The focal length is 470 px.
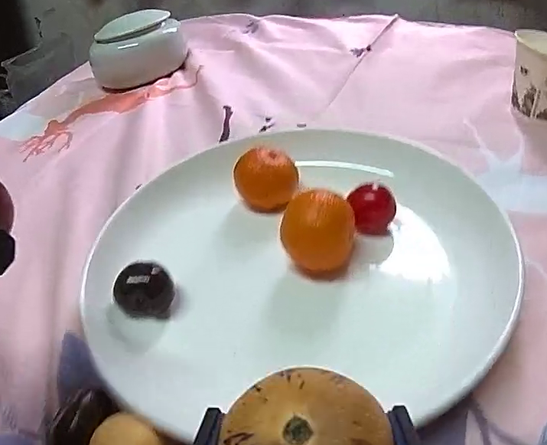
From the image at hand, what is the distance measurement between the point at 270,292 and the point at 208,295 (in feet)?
0.123

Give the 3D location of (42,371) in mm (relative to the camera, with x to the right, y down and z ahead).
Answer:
(-144, 85, 254)

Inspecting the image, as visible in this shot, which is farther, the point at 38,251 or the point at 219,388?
the point at 38,251

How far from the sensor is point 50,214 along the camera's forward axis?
1.269 feet

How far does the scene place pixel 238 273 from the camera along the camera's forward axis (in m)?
0.287

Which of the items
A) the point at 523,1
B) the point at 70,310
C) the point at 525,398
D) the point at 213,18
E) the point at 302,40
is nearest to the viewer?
the point at 525,398

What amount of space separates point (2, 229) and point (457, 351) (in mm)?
208

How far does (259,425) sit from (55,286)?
0.265 metres

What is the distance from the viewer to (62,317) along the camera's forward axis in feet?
0.927

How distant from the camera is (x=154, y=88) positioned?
56.9 centimetres

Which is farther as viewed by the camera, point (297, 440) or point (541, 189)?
point (541, 189)

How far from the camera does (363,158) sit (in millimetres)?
342

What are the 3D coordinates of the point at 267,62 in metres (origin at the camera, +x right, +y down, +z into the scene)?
(-0.010, -0.203, 0.573)

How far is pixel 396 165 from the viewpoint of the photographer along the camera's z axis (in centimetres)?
32.9

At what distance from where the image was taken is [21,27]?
149.7 cm

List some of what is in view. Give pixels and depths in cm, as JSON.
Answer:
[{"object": "paper cup", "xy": [545, 77], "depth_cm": 36.3}, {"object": "white plate", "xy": [431, 337], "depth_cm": 22.9}, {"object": "dark plum", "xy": [141, 289], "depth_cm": 25.4}, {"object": "lidded pale ceramic jar", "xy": [137, 50], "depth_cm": 57.0}, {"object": "small red fruit", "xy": [371, 208], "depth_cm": 28.6}]

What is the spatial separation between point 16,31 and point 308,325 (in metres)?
1.774

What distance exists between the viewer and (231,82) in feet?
1.766
